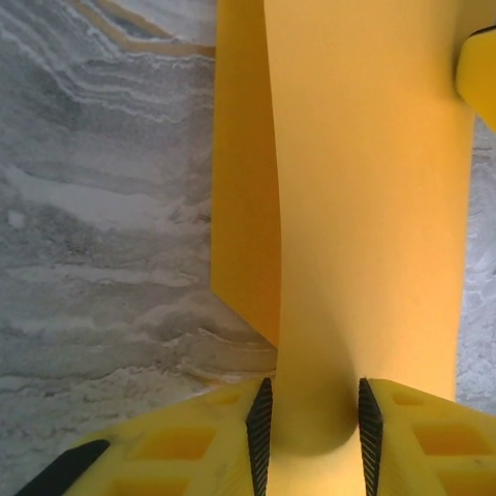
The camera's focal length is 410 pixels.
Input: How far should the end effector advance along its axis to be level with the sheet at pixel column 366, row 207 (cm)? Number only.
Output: 3.9
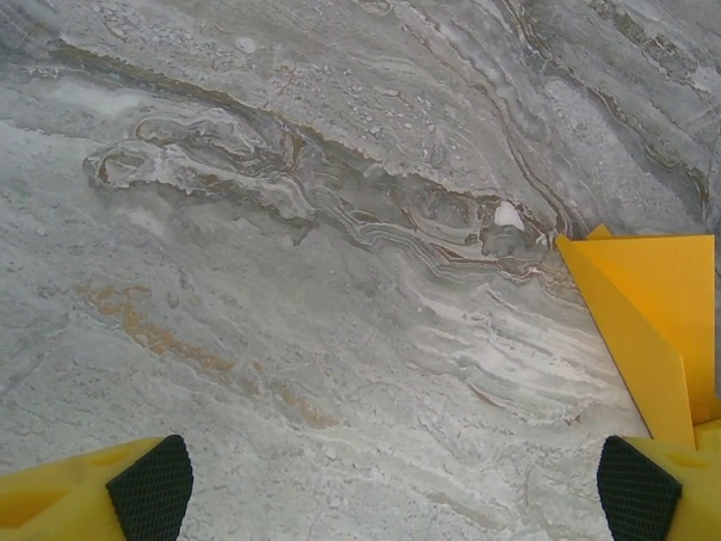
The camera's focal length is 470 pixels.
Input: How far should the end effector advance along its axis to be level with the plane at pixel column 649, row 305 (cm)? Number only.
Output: 16.9
